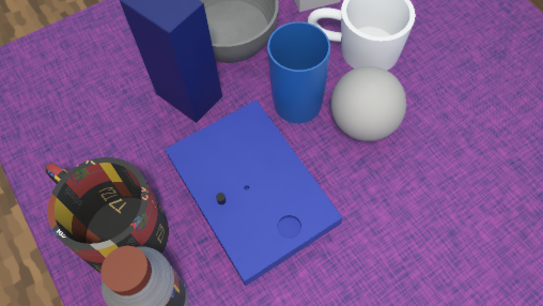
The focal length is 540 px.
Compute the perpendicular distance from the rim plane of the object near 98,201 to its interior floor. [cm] 7
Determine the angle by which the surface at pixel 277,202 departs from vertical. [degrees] 90
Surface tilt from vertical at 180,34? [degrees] 0
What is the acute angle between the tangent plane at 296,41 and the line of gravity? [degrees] 1
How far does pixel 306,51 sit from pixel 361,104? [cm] 8
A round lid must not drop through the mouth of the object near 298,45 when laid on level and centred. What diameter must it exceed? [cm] 5
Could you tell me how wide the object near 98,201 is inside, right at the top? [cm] 6
